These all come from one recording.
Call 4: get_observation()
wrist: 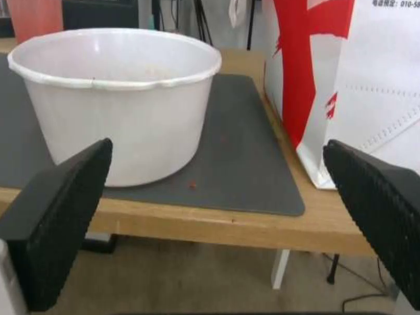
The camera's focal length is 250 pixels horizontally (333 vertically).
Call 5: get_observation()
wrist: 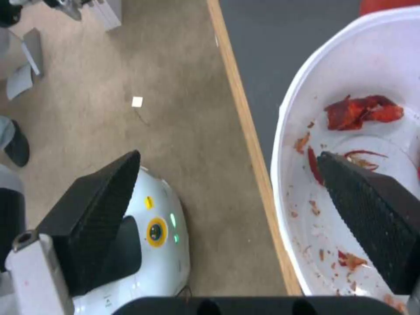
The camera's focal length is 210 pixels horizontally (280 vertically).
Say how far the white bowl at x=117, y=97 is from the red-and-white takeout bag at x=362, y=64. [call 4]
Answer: The distance is about 237 mm.
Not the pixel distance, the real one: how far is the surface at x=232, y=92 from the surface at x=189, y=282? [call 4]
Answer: roughly 887 mm
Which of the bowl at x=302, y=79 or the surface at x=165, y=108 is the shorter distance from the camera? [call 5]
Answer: The bowl at x=302, y=79.
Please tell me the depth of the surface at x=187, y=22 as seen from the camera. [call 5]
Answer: Approximately 1288 mm.
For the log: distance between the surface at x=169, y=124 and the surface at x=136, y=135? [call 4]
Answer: approx 33 mm
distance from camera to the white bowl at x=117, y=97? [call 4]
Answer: Roughly 211 mm.
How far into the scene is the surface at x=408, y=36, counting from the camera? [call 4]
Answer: I'd say 247 mm.
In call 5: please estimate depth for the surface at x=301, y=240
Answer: It's about 254 mm away.
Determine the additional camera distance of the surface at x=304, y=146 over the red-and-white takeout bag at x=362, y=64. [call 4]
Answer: 62 mm behind.
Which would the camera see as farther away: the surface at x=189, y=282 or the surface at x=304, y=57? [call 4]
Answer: My answer is the surface at x=189, y=282.
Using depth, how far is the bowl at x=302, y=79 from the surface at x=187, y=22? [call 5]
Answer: Straight line: 1247 mm.
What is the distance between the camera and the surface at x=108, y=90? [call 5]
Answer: That's 1299 mm.
